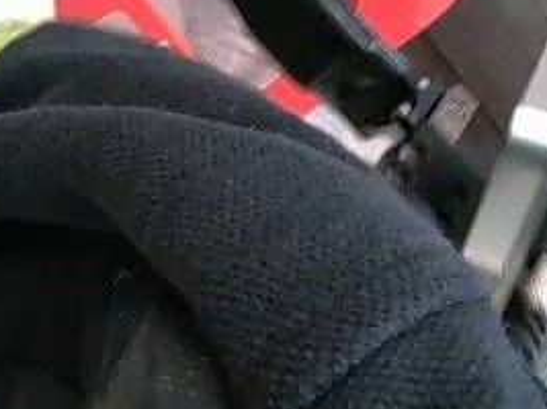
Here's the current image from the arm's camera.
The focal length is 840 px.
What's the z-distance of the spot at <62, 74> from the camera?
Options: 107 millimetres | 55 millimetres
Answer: 107 millimetres
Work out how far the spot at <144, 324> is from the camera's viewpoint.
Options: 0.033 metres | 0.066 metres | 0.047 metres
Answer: 0.066 metres
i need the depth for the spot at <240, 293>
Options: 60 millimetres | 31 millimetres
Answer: 60 millimetres
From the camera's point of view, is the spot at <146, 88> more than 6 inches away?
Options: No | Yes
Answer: No
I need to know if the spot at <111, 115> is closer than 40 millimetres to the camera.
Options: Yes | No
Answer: No
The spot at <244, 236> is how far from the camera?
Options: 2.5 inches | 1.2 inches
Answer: 2.5 inches
